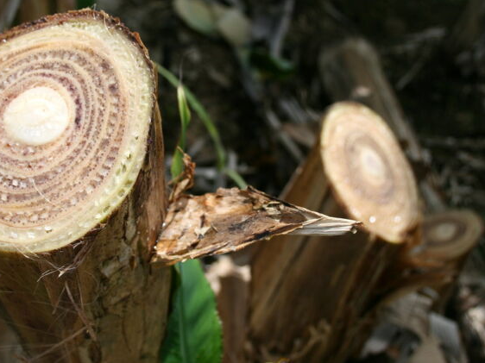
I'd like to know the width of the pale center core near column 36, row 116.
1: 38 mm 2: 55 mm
1

